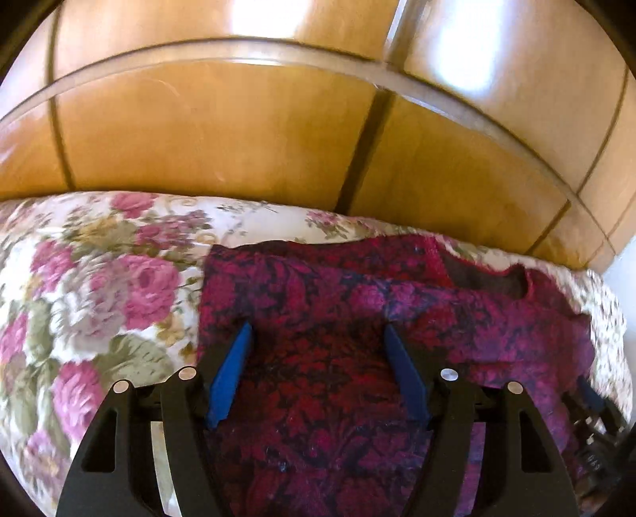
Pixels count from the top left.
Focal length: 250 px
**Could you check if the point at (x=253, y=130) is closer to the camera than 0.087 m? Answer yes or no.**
No

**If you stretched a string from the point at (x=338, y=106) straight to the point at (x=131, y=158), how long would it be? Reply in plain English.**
It comes to 0.235 m.

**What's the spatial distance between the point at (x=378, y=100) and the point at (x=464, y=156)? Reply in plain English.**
Estimated: 0.124 m.

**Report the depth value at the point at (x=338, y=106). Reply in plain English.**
I'd say 0.194 m.

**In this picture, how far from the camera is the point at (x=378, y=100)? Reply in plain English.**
The depth is 0.189 m.

